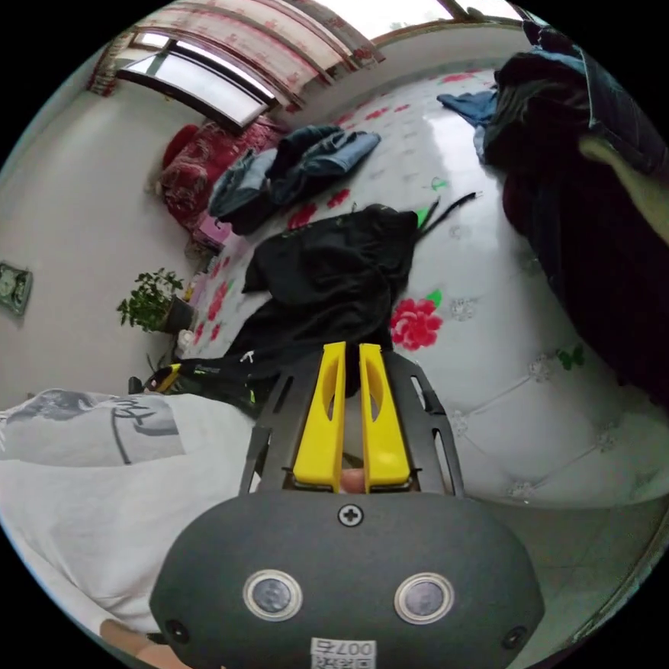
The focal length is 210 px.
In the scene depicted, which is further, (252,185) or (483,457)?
(252,185)

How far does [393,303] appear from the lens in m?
0.312

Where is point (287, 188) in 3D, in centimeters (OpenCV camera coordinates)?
(-15.6, -48.0, 60.9)

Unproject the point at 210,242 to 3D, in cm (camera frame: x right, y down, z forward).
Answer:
(-79.2, -59.8, 118.4)

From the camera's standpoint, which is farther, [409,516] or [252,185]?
[252,185]

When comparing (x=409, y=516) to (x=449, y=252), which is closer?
(x=409, y=516)

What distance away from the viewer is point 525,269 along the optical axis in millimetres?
202

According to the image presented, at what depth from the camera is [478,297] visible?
0.766 ft

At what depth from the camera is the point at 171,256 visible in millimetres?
1305

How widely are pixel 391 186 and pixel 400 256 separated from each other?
0.245 metres

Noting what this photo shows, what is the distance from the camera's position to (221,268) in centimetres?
105.1

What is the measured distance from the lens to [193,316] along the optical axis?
3.516 ft

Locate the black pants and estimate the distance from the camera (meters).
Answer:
[334,270], 0.392 meters

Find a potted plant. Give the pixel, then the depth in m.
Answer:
(155,300), 0.959 m

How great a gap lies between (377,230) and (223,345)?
59.3 cm

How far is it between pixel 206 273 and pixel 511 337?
1525 mm

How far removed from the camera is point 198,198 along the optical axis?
1107 mm

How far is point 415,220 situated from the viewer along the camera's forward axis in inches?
12.72

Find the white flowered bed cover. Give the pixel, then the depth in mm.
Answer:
(502, 312), 209 mm

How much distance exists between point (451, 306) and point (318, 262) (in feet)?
0.902
